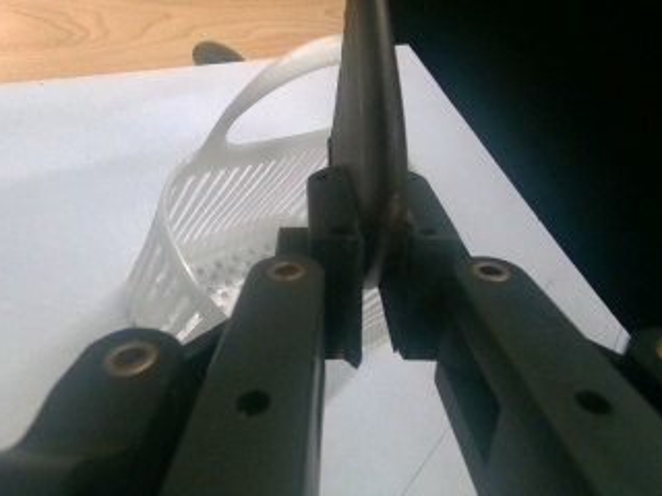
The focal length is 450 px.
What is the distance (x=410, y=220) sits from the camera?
9.2 centimetres

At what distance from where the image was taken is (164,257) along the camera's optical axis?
5.97 inches

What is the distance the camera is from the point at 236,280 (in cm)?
25.0

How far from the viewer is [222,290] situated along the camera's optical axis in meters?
0.24

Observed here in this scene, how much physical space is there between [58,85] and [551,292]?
16.89 inches

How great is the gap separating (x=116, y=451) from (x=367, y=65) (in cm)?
7.5

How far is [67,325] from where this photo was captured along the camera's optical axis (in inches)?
7.76

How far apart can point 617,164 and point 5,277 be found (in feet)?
3.31

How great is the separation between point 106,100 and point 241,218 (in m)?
0.11

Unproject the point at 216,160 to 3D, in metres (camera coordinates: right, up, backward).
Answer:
(-0.043, 0.033, -0.168)

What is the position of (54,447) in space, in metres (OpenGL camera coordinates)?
(-0.030, -0.022, -0.048)

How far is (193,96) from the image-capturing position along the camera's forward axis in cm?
30.1

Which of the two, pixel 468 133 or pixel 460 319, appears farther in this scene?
pixel 468 133

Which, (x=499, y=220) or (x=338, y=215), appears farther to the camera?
(x=499, y=220)

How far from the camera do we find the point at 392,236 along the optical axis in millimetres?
90

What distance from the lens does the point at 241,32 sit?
39.4cm

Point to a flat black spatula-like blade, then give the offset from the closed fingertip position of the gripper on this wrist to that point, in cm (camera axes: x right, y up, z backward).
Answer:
(367, 125), offset (0.2, 2.0, 2.0)

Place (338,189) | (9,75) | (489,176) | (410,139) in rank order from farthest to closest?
(489,176) → (410,139) → (9,75) → (338,189)
